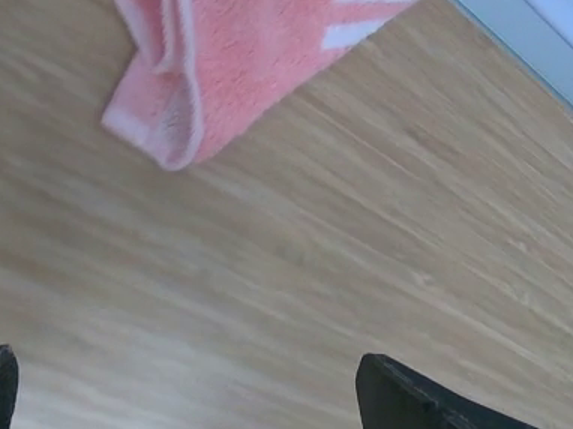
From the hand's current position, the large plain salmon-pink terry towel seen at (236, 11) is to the right.
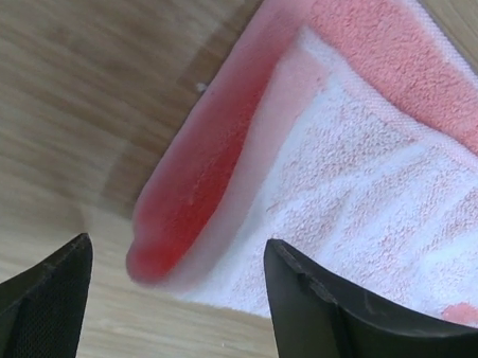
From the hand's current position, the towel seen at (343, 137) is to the right.
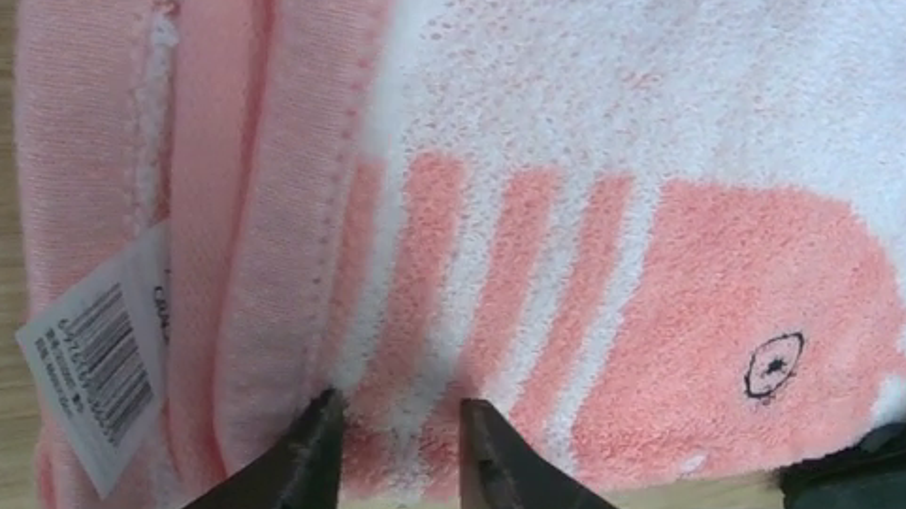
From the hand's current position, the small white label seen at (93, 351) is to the left.
